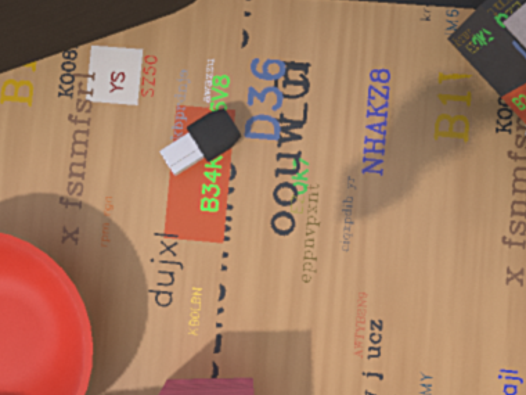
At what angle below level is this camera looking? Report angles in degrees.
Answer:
85 degrees
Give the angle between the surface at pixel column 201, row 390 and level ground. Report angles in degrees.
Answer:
90 degrees
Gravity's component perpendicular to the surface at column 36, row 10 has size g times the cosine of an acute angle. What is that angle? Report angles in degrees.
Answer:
90 degrees
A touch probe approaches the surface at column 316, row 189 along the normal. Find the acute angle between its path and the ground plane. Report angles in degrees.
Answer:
90 degrees
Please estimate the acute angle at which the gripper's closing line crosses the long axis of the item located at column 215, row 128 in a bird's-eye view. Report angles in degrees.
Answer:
32 degrees
